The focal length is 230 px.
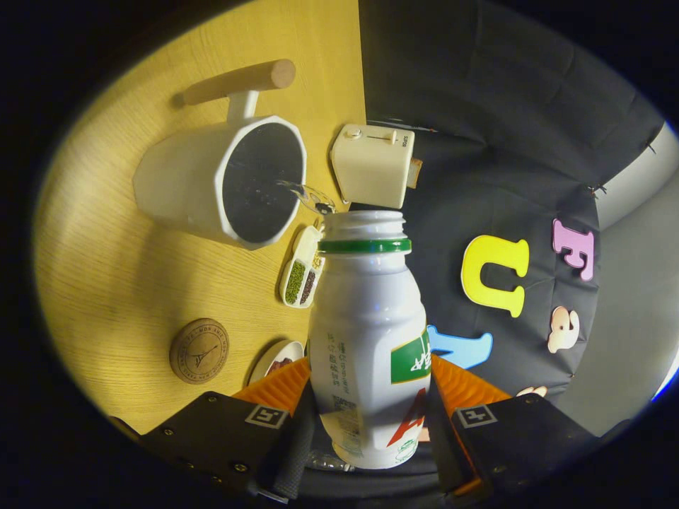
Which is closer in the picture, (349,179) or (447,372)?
(447,372)

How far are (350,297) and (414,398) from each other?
2.50 inches

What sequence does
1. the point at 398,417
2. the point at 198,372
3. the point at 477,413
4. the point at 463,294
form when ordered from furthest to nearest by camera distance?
the point at 463,294
the point at 198,372
the point at 398,417
the point at 477,413

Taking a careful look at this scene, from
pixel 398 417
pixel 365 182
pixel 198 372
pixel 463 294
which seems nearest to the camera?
pixel 398 417

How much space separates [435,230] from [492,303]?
1.099 feet

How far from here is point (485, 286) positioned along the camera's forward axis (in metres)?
0.62

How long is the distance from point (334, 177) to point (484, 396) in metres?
0.48

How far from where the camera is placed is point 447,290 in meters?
0.64

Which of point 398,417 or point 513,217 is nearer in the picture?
point 398,417

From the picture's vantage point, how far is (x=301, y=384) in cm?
9.9

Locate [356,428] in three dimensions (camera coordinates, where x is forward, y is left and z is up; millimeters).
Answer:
(82, -4, -97)

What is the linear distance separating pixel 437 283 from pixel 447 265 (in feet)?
0.24

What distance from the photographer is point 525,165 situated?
0.67m

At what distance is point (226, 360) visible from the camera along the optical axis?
231 millimetres

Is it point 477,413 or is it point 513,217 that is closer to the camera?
point 477,413

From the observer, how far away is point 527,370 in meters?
0.52

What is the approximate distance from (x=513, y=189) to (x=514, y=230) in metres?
0.19

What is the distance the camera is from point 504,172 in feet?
2.22

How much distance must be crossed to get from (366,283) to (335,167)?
395 mm

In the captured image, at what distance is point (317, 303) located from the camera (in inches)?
3.68

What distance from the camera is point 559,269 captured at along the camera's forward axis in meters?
0.57

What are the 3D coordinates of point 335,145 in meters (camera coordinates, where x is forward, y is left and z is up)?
(0.389, 0.014, 0.231)

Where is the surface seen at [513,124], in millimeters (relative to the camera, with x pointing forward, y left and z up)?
(539, -608, 577)
